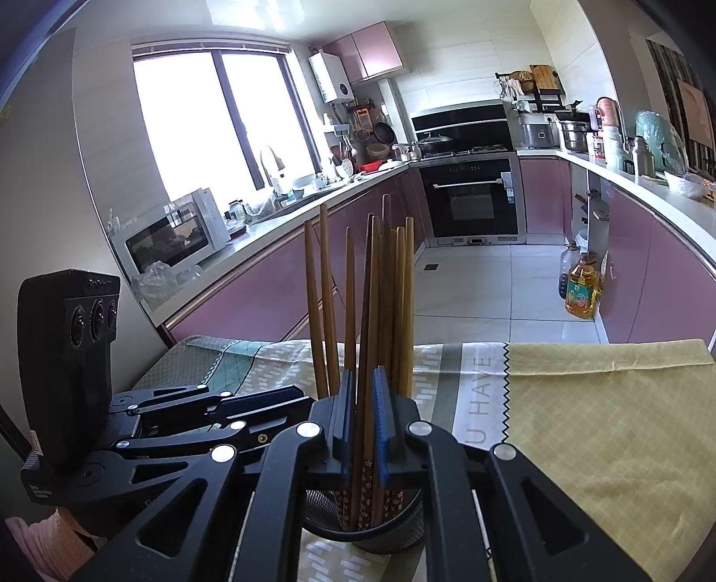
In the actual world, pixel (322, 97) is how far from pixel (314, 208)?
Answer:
As the crow flies, pixel (322, 97) to pixel (314, 208) is 1595 millimetres.
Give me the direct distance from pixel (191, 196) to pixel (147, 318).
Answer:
The real-world distance between pixel (191, 196) and pixel (147, 318) is approximately 493 millimetres.
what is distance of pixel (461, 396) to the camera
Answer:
In camera coordinates, pixel (461, 396) has a depth of 247 millimetres.
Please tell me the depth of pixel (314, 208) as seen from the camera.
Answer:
The z-distance from the camera to pixel (314, 208) is 1118 millimetres.
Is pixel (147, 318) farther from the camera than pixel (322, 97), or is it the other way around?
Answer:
Depth comparison of pixel (147, 318) and pixel (322, 97): the farther is pixel (322, 97).
